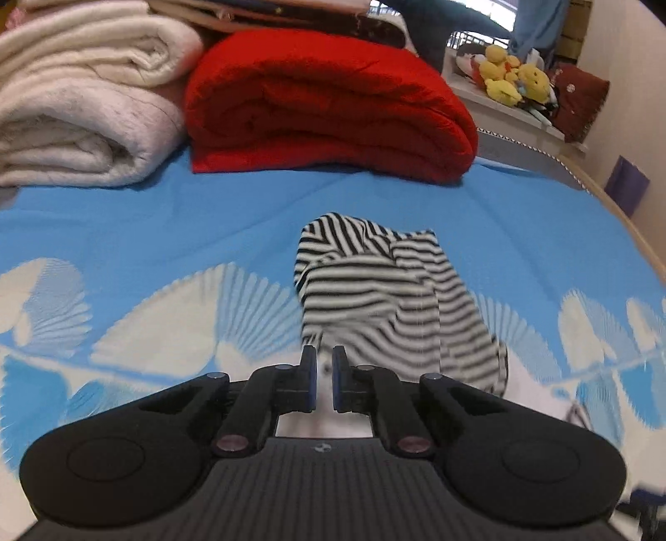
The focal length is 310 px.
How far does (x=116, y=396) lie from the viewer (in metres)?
0.232

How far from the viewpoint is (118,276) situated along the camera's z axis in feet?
1.074

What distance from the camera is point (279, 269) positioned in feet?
1.242

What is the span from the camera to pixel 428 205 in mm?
542

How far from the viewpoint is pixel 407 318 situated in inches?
12.45

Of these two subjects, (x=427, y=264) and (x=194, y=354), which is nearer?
(x=194, y=354)

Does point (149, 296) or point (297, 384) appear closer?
point (297, 384)

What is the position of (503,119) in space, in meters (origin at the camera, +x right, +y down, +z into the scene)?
(0.692, -0.622, 0.947)

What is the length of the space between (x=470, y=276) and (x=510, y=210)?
29.5 centimetres

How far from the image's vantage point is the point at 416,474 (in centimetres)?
5.0

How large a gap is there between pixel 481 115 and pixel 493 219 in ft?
2.237

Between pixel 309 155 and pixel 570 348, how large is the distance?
54.7cm

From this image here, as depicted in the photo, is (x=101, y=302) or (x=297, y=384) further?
(x=101, y=302)

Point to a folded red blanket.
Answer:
(325, 100)

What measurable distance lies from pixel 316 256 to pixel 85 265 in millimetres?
317

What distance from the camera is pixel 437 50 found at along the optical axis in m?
0.555

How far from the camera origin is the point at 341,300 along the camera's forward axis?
0.317 m

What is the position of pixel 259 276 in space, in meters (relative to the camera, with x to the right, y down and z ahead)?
(-0.078, -0.003, 0.365)
